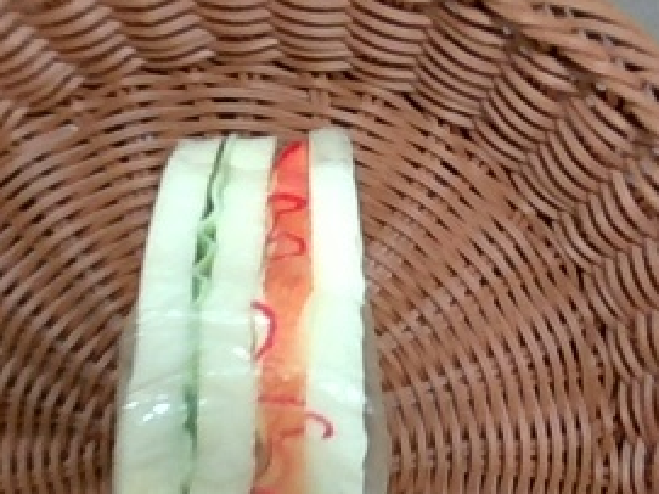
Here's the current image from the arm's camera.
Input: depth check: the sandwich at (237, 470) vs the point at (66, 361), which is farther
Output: The point at (66, 361).
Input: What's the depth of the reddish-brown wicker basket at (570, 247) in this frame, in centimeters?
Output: 26.9cm.
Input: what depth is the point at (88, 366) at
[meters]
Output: 0.267m.
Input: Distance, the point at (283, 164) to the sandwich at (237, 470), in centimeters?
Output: 8.4cm.
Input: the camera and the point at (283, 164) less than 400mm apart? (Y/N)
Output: Y.
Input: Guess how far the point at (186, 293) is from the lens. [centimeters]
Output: 21.0cm.
